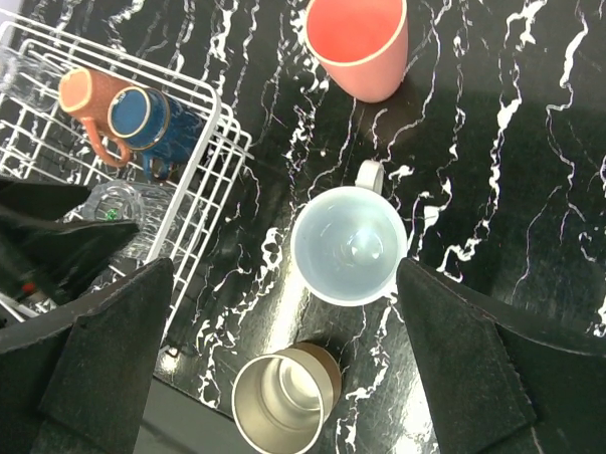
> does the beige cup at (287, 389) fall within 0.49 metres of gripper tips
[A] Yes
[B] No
[A] Yes
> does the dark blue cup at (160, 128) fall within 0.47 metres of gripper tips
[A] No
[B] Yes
[B] Yes
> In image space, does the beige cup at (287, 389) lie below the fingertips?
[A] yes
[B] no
[A] yes
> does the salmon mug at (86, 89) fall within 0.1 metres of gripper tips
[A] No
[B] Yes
[A] No
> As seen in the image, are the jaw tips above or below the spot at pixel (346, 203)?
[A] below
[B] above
[A] below
